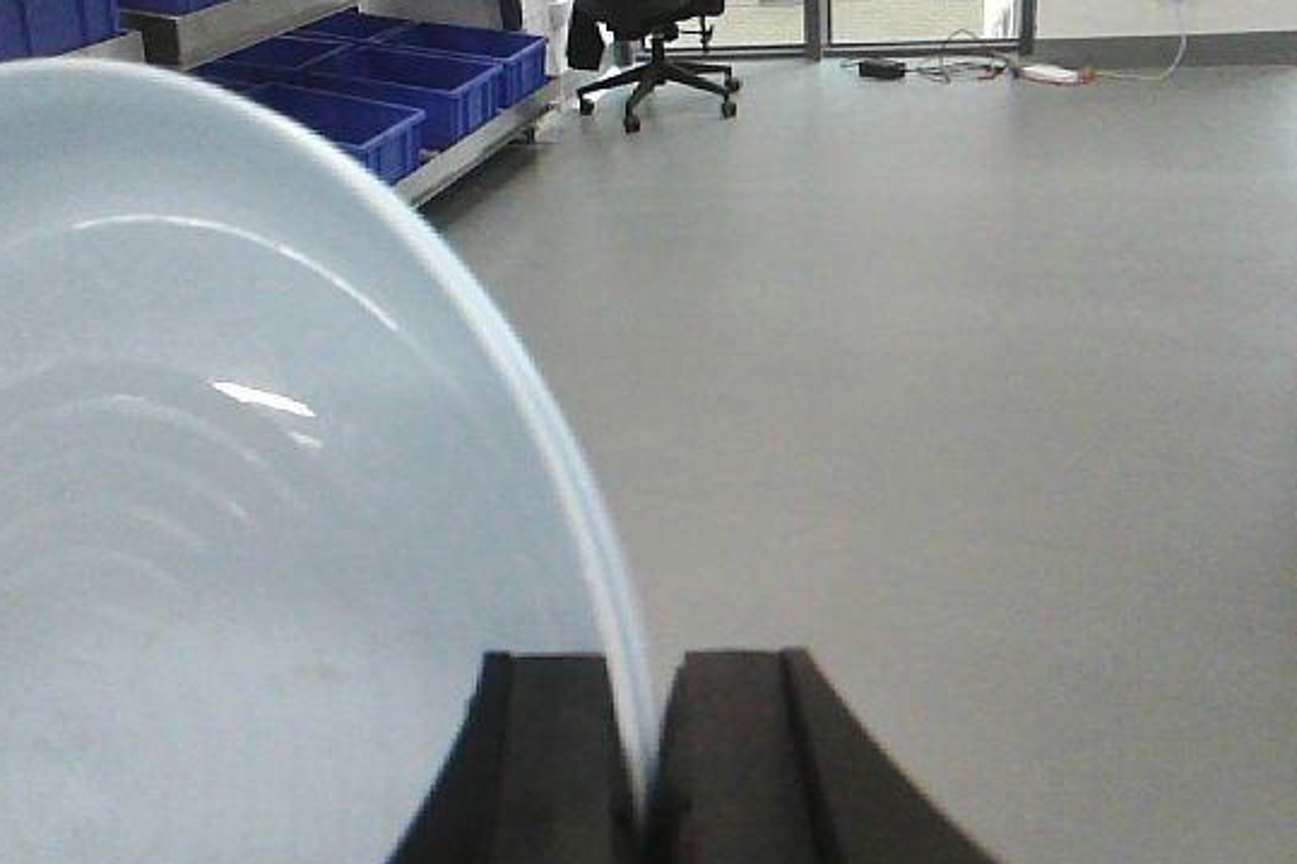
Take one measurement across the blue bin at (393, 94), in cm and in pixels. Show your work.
Physical size ≈ 51.9 cm
Edge pixels: (314, 83), (493, 110)
Size in the image = √((493 - 314)² + (110 - 83)²) = 181 px
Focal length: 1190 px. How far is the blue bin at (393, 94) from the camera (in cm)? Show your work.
Depth = focal length × physical size / size in the image = 1190 × 51.9 / 181 = 341.2 cm
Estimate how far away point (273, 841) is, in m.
0.197
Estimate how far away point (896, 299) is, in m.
2.663
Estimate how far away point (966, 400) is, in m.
2.218
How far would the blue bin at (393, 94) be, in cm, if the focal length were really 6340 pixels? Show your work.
Depth = focal length × physical size / size in the image = 6340 × 51.9 / 181 = 1817.9 cm
